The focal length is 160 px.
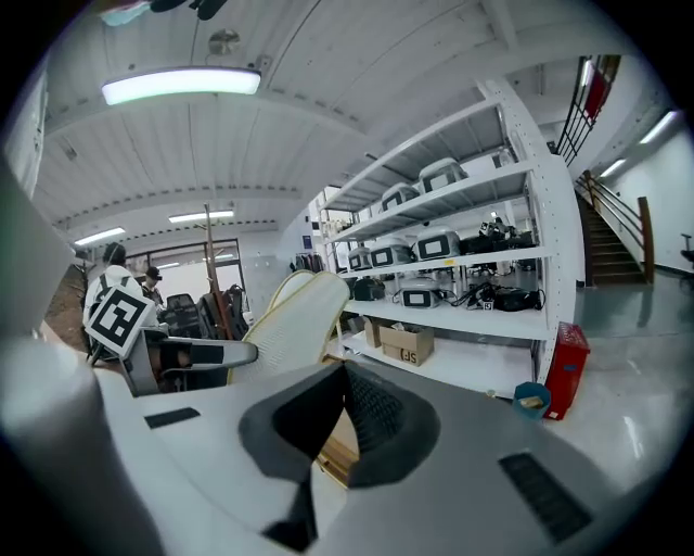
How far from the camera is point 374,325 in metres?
1.60

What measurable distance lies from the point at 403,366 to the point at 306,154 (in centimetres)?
290.2

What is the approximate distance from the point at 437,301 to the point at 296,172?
281.6 cm

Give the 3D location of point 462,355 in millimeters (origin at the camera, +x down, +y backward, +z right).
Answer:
(624, -1157, 999)

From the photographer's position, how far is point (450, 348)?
4.271ft

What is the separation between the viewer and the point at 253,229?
408.0 cm

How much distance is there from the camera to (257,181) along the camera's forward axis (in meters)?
2.37

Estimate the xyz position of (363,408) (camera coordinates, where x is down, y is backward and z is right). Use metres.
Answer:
(0.075, -0.083, 0.011)

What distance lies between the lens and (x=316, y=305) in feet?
0.90

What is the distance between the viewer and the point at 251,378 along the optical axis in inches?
6.66

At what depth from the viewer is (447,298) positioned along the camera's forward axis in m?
1.35

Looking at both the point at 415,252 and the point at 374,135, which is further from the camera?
the point at 374,135

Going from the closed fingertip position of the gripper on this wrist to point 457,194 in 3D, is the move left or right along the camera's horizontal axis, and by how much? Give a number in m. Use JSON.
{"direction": "right", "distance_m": 0.746}

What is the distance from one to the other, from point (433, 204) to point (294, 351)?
4.308 ft

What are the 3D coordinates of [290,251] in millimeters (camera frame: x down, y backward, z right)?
(-915, -4675, -1631)

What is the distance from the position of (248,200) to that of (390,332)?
344.2 cm

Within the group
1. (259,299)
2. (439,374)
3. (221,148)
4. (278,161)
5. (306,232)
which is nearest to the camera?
(439,374)

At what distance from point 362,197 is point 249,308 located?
3.84m

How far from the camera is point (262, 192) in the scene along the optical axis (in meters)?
2.63

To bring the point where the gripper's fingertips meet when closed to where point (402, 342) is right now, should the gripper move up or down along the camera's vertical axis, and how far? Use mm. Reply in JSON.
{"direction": "down", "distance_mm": 441}

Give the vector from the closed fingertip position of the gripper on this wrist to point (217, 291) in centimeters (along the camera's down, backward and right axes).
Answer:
(0.9, -84.1, -85.8)

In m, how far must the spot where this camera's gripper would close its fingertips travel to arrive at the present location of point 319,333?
0.15

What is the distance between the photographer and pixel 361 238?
1989 millimetres

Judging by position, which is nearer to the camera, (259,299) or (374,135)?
(374,135)

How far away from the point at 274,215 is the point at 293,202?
90.0cm

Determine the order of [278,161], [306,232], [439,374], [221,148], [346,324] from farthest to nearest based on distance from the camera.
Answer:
1. [306,232]
2. [346,324]
3. [278,161]
4. [221,148]
5. [439,374]

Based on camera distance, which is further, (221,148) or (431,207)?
(221,148)
